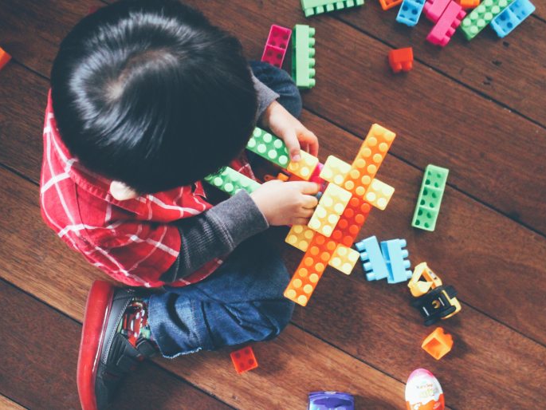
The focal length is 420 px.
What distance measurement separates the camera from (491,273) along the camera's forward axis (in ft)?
2.80

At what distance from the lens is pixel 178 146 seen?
41 cm

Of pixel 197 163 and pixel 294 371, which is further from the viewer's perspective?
pixel 294 371

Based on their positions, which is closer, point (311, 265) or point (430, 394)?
point (311, 265)

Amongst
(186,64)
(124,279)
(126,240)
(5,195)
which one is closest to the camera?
(186,64)

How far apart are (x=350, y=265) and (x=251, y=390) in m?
0.38

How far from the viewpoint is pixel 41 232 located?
0.82 meters

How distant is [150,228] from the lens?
23.2 inches

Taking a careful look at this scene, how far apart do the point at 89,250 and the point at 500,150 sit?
0.78 meters

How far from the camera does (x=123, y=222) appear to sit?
0.56 metres

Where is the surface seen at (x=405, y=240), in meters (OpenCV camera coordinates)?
(0.26, 0.07, 0.83)

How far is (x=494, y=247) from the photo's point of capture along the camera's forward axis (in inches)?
33.5

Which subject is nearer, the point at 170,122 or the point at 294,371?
the point at 170,122

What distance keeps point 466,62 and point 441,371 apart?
2.05ft

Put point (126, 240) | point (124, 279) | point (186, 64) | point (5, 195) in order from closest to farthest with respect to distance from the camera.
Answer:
1. point (186, 64)
2. point (126, 240)
3. point (124, 279)
4. point (5, 195)

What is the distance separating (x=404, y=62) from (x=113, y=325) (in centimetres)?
76

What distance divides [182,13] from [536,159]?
760mm

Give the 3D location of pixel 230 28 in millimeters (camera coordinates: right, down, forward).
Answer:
(-84, -349, 821)

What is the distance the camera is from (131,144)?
0.40m

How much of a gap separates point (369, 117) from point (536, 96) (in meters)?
0.34

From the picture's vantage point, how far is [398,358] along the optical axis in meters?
0.85

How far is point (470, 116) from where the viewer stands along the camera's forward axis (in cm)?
85

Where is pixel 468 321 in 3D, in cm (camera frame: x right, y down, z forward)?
(39, 23, 85)
